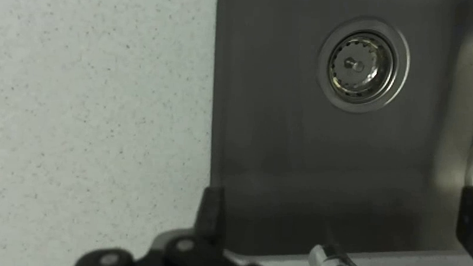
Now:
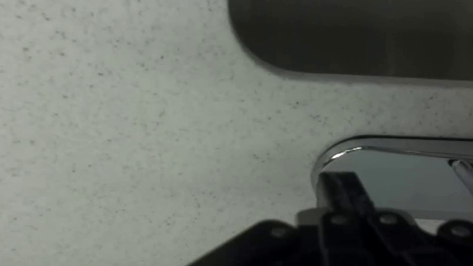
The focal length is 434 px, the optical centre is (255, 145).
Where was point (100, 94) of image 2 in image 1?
out of view
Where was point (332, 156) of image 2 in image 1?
out of view
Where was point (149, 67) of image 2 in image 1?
hidden
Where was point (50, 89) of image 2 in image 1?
out of view
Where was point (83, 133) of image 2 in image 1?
out of view
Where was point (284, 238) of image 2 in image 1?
on the gripper
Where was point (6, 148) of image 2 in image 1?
out of view
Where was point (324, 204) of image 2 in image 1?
on the gripper
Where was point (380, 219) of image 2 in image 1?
on the gripper
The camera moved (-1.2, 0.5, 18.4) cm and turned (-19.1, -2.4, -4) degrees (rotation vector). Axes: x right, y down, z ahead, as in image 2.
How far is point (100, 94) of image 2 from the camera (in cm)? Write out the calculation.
Match in image 1: out of view, so can't triangulate
Estimated depth ≈ 22.5 cm
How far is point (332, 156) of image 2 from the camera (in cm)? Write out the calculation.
Match in image 1: out of view, so can't triangulate
Estimated depth ≈ 26.8 cm
